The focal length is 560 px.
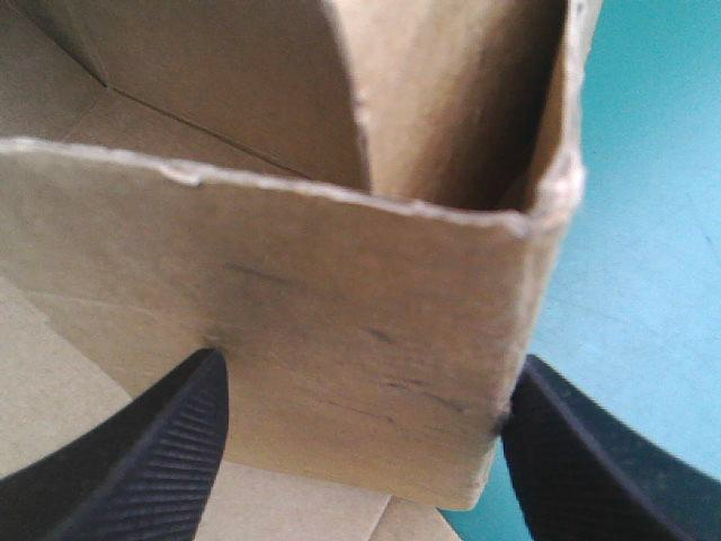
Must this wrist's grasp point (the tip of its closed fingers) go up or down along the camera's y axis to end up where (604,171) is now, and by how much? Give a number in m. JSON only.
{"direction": "up", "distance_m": 0.066}

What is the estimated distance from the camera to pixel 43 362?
0.905ft

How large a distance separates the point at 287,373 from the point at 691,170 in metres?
0.220

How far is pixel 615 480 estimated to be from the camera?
0.074 meters

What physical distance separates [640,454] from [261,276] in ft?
0.210

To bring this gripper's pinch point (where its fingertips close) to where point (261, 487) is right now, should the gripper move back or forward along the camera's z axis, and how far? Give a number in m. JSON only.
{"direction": "forward", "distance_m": 0.118}

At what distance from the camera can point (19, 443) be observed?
26.3cm

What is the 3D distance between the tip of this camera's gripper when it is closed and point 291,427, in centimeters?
4.9

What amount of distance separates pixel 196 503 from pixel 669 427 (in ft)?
0.637

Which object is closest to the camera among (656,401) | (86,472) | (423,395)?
(86,472)

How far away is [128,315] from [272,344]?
0.036m

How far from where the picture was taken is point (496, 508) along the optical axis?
22.1cm

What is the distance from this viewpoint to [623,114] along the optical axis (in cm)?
27.1

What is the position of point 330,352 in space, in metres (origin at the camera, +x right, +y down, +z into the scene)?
(-0.006, 0.022, 0.112)

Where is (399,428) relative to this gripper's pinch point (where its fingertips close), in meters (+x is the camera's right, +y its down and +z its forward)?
(0.009, 0.013, 0.015)

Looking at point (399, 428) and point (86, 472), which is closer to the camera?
point (86, 472)

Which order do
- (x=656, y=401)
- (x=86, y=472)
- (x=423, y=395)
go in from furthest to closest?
(x=656, y=401), (x=423, y=395), (x=86, y=472)

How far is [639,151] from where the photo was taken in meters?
0.263

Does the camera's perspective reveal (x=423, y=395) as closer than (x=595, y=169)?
Yes

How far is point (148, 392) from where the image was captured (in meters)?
0.097

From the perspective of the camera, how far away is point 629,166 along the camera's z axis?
0.262m

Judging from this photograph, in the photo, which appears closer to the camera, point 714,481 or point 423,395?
point 714,481

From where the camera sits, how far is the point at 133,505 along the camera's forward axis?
0.248 feet

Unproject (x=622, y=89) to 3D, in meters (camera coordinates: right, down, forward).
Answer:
(0.129, -0.076, 0.276)

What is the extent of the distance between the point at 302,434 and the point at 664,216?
7.42 inches

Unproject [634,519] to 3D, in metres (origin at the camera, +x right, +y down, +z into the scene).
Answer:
(0.033, 0.033, 0.068)

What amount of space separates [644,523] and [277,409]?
0.103 meters
